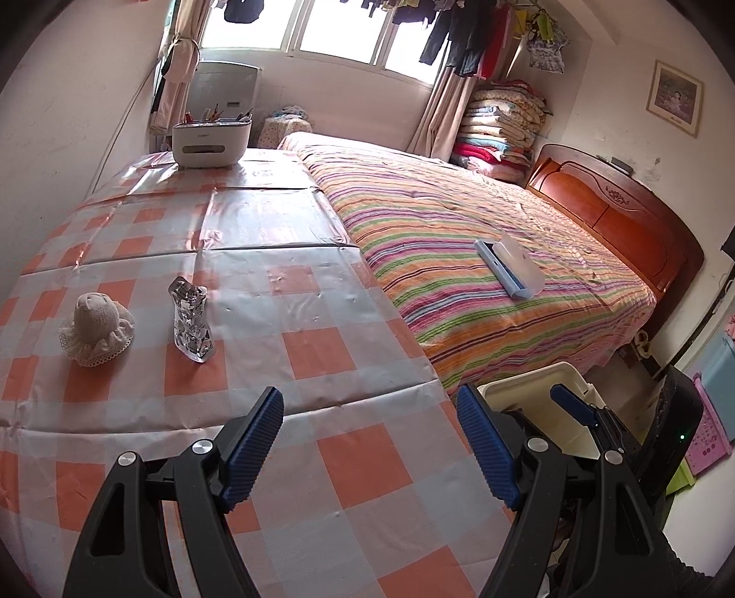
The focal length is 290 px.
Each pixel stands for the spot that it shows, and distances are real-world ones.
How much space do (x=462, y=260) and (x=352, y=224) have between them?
21.9 centimetres

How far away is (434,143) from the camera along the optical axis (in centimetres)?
246.9

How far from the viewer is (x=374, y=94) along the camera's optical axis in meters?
2.207

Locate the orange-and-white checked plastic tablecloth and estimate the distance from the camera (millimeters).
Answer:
(323, 333), 280 millimeters

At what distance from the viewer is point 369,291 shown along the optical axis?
35.3 cm

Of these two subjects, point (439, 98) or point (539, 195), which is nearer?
point (539, 195)

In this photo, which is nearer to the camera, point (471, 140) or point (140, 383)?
point (140, 383)

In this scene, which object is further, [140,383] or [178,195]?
[178,195]

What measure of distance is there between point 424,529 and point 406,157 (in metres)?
1.402

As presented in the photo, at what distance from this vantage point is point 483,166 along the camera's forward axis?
2230 millimetres

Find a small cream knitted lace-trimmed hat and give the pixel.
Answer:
(97, 329)

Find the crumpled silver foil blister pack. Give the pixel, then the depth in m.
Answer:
(192, 321), 0.243 m

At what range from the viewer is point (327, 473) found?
17.3cm

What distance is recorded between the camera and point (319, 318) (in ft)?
0.966

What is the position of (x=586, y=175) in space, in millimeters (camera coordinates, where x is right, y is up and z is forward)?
(1768, 1028, 1666)

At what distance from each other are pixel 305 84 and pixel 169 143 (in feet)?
4.216

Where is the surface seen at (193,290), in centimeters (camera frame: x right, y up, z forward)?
(-17.9, 1.1, 25.8)

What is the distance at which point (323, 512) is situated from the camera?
149 mm

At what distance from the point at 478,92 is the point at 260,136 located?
2.134 metres

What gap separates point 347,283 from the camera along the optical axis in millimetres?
355
